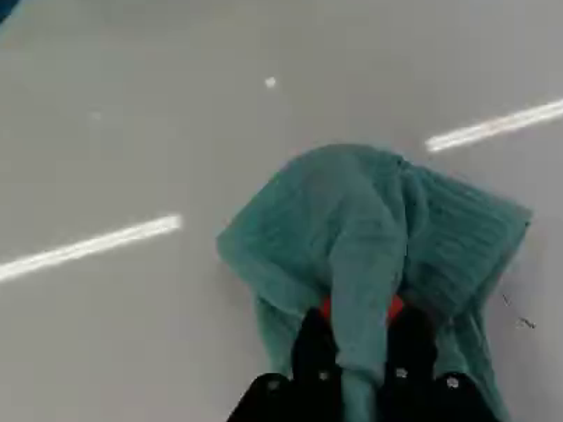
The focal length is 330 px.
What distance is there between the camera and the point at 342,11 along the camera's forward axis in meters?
0.274

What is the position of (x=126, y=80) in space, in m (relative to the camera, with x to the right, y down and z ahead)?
(-0.120, -0.104, 0.312)

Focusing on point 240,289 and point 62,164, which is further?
point 62,164

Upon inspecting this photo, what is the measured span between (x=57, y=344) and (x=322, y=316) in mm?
211

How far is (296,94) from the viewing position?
10.43 inches

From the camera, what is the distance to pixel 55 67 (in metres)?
0.336

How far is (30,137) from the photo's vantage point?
1.058ft

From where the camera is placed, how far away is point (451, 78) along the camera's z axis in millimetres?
232

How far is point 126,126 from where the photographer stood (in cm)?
29.9

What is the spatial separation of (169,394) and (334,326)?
0.490ft

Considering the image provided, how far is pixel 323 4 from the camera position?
0.921 feet

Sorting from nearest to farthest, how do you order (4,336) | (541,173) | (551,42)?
(541,173), (551,42), (4,336)

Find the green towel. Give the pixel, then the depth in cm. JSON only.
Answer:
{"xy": [334, 208], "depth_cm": 17.7}

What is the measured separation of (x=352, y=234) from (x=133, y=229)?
176 millimetres

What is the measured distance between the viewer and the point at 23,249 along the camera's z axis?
29.4 centimetres

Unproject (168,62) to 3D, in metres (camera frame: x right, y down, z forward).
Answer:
(-0.086, -0.118, 0.305)

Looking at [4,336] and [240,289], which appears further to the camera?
[4,336]

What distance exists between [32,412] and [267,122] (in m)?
0.258
